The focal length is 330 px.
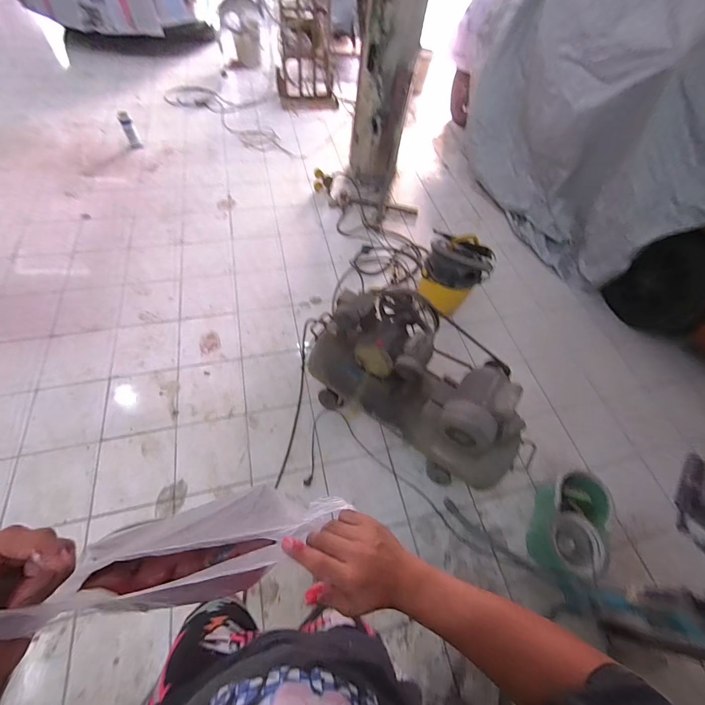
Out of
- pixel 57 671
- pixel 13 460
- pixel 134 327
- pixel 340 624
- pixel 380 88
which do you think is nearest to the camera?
pixel 340 624

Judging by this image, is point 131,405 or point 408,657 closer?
point 408,657

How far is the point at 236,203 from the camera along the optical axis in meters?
2.469

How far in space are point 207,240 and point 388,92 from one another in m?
1.482

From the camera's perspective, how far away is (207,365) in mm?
1694

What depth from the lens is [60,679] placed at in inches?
41.51

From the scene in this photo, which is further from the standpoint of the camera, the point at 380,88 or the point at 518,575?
the point at 380,88

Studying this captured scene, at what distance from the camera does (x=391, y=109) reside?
1.985m

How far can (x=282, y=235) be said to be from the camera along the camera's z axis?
230.2 centimetres

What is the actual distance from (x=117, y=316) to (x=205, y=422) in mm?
881

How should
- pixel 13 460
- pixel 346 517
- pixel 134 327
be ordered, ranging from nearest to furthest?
pixel 346 517
pixel 13 460
pixel 134 327

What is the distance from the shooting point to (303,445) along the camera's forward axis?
1.503m

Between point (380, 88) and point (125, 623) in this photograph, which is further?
point (380, 88)

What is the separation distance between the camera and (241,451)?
57.78 inches

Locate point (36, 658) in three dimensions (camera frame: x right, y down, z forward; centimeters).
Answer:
(-103.0, 99.5, 106.5)

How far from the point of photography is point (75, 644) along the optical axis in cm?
109.4

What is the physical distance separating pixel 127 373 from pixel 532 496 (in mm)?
2002

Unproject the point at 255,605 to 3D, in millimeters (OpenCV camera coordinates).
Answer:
(-351, 913, 1180)

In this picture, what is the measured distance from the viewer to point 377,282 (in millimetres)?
2110

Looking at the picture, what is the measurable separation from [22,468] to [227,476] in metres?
0.862

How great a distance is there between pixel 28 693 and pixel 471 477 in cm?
160.5

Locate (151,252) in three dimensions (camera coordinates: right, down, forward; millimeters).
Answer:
(-1303, -646, 2119)

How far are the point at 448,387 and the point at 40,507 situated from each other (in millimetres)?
1652
